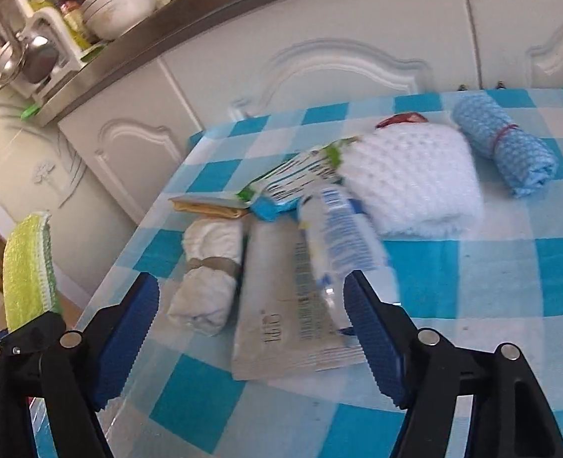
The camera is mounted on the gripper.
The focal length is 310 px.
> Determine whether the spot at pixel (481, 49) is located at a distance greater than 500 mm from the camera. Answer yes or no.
no
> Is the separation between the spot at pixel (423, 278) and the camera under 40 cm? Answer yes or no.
yes
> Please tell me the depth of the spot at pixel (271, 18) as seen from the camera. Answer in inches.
around 11.8 in
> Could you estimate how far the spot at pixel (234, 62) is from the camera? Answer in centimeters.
around 36.1 cm
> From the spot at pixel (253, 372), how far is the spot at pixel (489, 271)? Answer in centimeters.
around 15.8 cm
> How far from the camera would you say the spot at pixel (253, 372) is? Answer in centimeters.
around 17.1 cm
